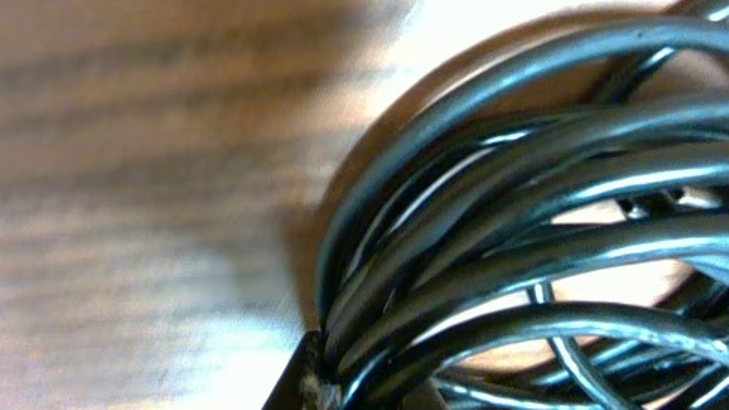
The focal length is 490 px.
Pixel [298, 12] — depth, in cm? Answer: 6.4 cm.
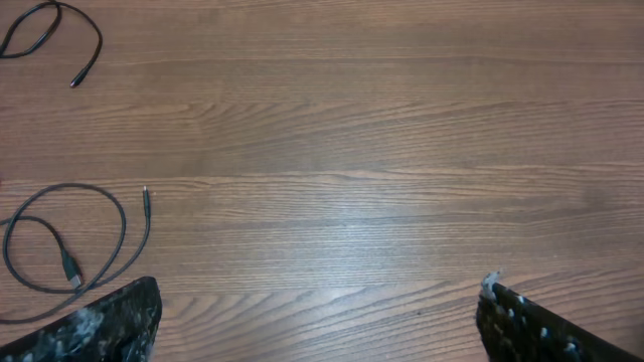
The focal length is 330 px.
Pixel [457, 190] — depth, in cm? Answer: 48.1 cm.
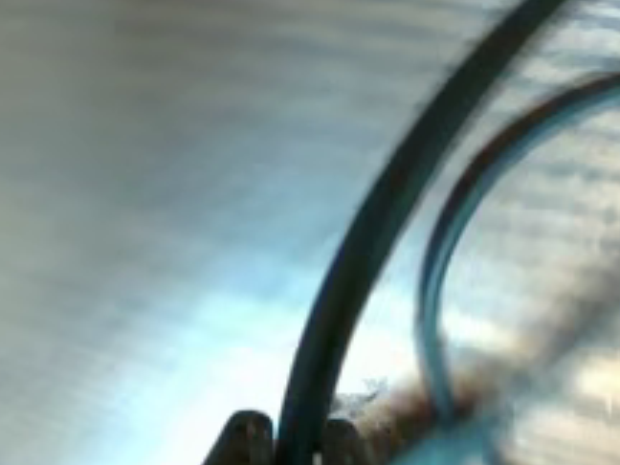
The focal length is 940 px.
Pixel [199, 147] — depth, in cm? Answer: 16.8 cm.
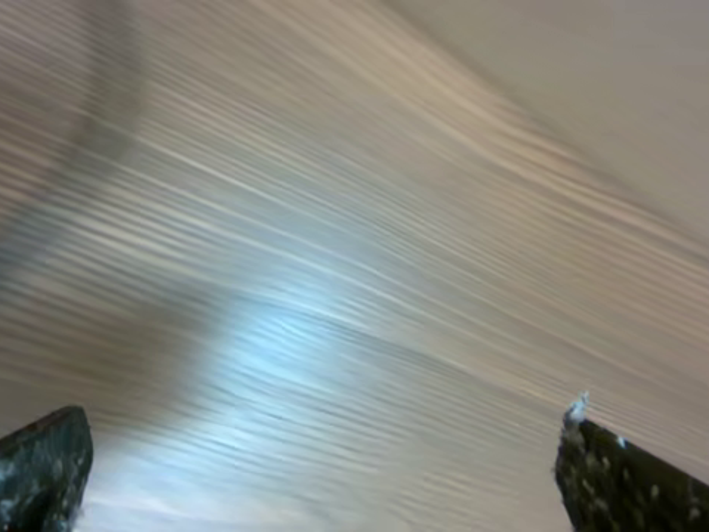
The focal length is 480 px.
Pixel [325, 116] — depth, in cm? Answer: 24.7 cm.
